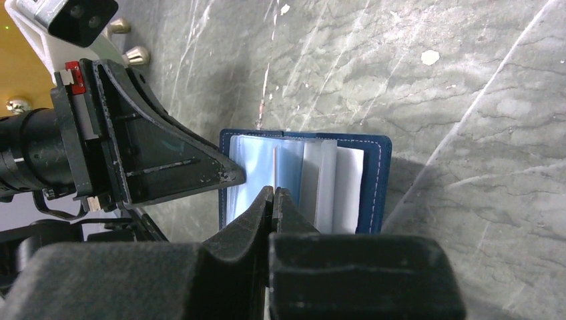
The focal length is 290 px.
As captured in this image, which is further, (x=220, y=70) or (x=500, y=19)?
(x=220, y=70)

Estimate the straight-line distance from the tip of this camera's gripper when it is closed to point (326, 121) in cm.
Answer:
5.6

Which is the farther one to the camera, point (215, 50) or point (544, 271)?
point (215, 50)

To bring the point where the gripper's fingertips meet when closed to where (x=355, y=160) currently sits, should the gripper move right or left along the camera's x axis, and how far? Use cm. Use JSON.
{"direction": "right", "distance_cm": 3.9}

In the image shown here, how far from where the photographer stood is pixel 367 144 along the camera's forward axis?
139 mm

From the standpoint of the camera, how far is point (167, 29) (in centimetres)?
35.7

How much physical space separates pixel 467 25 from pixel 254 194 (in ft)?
0.513

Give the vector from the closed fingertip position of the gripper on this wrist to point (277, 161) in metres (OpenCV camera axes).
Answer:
(-0.001, -0.017, 0.033)

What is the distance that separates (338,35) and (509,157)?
0.350 feet

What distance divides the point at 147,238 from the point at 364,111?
359mm

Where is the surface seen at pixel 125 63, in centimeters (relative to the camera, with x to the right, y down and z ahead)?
(-22.1, -13.0, 39.1)

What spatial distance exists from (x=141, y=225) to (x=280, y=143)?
1.075ft

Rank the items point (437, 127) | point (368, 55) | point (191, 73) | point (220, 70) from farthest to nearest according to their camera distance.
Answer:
point (191, 73) → point (220, 70) → point (368, 55) → point (437, 127)

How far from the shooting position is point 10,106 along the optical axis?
0.334m

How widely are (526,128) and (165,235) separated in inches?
14.92

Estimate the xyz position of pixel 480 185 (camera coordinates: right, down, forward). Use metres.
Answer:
(0.077, 0.011, 0.115)

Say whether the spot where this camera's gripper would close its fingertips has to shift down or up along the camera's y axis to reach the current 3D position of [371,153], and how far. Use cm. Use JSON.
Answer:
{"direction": "up", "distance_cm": 2.1}

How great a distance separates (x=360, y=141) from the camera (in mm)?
141

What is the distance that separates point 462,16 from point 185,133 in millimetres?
184

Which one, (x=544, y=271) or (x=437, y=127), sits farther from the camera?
(x=437, y=127)

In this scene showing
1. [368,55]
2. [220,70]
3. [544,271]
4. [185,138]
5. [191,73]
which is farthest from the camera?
[191,73]

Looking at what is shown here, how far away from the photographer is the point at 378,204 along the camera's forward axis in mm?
141

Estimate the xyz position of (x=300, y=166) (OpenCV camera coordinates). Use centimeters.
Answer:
(0.7, 0.4, 16.7)

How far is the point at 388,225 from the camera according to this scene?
14.5 centimetres

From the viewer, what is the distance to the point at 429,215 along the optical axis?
130mm

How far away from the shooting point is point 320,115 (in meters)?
0.177

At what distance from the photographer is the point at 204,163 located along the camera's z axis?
210mm
